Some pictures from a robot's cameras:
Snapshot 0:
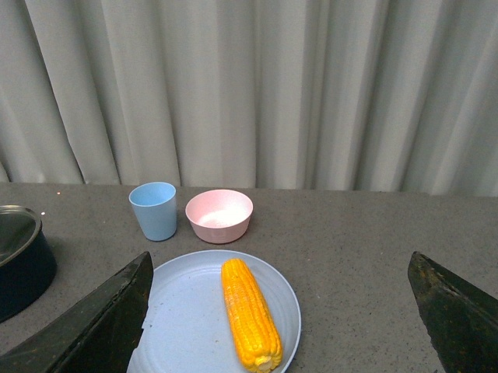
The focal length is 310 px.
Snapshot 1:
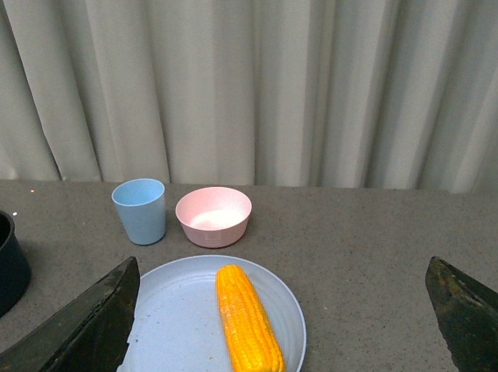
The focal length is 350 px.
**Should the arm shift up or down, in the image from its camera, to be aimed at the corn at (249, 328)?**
Down, toward the corn at (249, 328).

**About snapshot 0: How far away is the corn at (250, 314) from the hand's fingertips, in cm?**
28.2cm from the fingertips.

